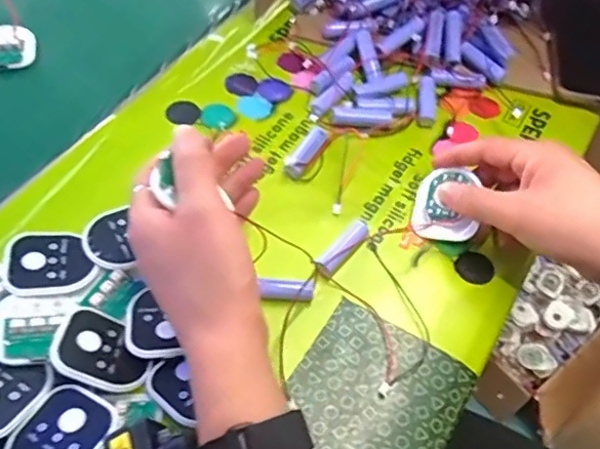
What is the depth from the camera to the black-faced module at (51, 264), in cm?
36.8
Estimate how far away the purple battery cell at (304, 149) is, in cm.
44.5
